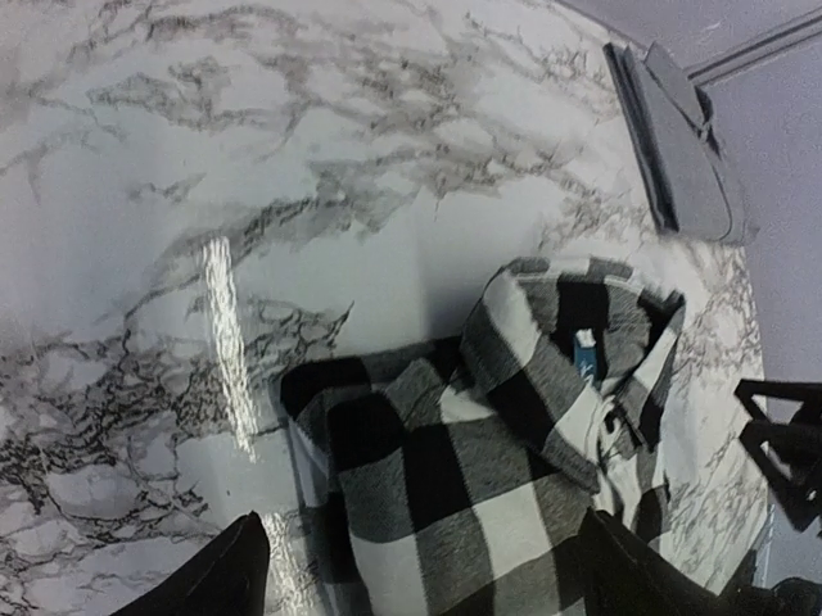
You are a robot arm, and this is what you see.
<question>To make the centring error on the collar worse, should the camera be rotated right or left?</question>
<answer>left</answer>
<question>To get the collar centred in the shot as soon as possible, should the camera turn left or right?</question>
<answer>right</answer>
